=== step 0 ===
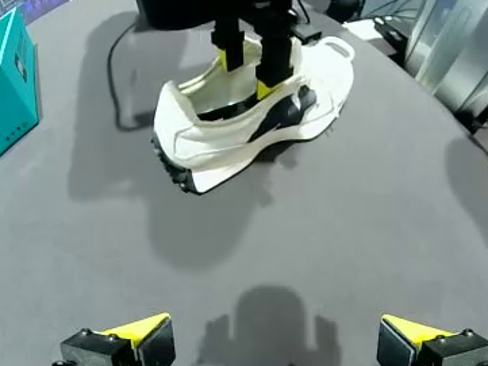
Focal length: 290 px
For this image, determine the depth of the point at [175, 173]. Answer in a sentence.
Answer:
Judging by eye, the point at [175, 173] is 32.2 cm from the camera.
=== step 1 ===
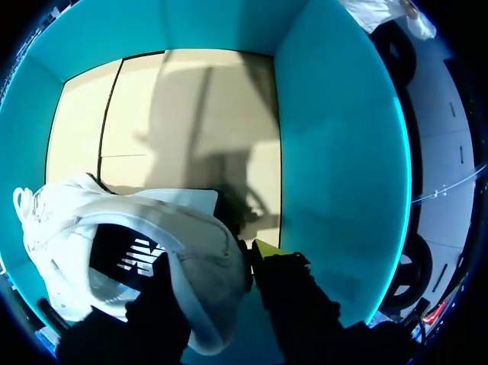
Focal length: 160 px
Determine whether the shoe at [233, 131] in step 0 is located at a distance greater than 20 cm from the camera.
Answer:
yes
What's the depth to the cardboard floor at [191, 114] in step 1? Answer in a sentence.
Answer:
Along the camera's viewing axis, the cardboard floor at [191, 114] in step 1 is 15.6 cm out.
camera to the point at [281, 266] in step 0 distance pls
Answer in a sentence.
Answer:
The depth at the point at [281, 266] in step 0 is 28.3 cm.
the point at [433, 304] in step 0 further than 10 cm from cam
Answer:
yes
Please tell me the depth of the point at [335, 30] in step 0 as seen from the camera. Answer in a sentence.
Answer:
The distance from the camera to the point at [335, 30] in step 0 comes out to 51.1 cm.
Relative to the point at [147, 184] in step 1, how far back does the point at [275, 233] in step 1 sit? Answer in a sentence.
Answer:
The range offset of the point at [275, 233] in step 1 beyond the point at [147, 184] in step 1 is 2.5 cm.
